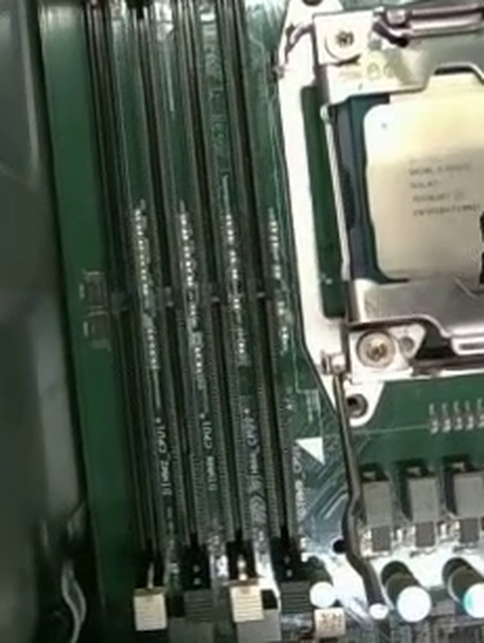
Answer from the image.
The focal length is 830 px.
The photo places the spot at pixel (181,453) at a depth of 19.0 cm.
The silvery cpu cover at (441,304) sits 18.6 cm from the camera.
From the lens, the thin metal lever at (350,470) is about 19.2 cm away.
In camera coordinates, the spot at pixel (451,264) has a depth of 18.5 cm.
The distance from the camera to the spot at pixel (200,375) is 19.0 cm.
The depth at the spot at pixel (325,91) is 18.4 cm.
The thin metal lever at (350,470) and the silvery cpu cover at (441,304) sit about 4.3 cm from each other.
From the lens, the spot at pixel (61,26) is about 18.5 cm away.
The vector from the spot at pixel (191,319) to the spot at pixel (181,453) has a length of 3.1 cm.
